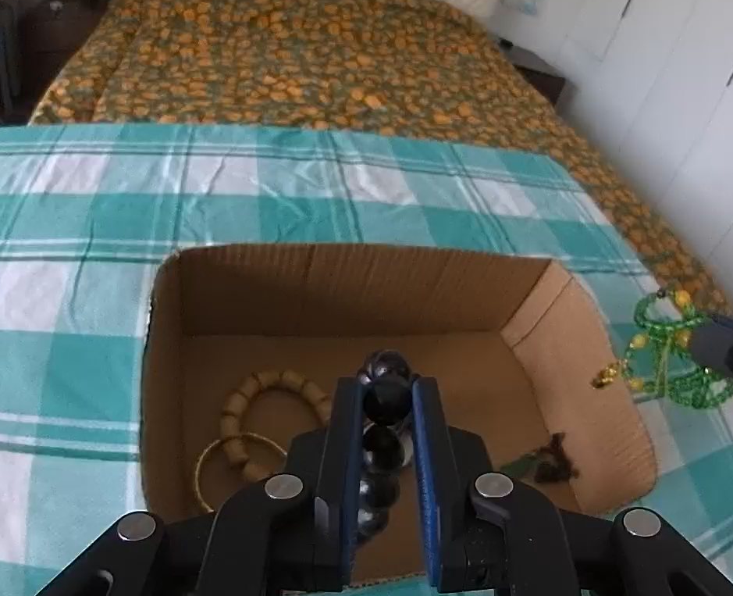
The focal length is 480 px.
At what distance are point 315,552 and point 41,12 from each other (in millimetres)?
2364

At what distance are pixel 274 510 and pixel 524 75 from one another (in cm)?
255.8

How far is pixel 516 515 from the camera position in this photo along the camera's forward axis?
6.8 centimetres

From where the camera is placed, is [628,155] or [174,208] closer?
[174,208]

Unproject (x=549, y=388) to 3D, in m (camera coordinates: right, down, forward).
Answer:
(0.147, 0.075, 0.368)

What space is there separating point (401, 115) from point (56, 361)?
123.5 centimetres

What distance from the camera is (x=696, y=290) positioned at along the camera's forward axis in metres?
1.096

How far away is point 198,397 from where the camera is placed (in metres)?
0.308

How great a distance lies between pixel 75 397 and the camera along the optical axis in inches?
11.26

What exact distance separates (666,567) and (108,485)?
0.298m

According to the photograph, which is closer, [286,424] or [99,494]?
[99,494]

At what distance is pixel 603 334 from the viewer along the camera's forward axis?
0.318 m

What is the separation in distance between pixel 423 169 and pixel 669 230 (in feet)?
3.620

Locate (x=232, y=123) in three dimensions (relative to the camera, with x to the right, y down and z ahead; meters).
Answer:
(-0.332, -0.423, 1.095)

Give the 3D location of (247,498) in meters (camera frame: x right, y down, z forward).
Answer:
(-0.019, 0.032, 0.071)

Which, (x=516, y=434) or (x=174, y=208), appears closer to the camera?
(x=516, y=434)

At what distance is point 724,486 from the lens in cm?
35.0

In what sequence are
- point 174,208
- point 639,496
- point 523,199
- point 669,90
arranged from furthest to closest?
point 669,90
point 523,199
point 174,208
point 639,496

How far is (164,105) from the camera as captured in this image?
109.9 centimetres

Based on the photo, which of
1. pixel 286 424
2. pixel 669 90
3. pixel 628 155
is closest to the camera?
pixel 286 424

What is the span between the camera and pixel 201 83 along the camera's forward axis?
1227 millimetres

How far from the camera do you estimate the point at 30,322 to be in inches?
12.18

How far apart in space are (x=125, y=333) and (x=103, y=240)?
0.108 m
